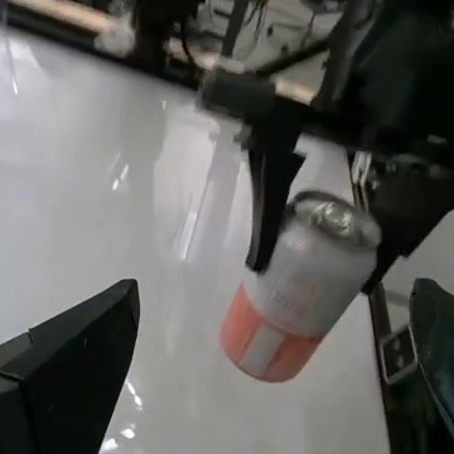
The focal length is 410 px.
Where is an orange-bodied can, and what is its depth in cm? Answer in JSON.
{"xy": [298, 303], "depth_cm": 22.9}
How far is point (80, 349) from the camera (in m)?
0.07
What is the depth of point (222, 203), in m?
0.51
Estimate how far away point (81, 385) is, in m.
0.08
